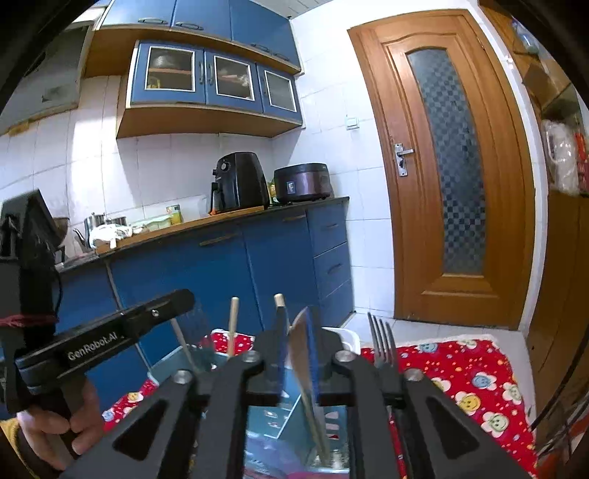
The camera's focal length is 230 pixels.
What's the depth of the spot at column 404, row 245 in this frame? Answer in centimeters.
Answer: Roughly 115.8 cm
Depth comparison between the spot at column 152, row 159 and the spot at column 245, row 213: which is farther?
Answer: The spot at column 152, row 159
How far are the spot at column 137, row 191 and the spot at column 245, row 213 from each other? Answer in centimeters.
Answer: Roughly 62.1 cm
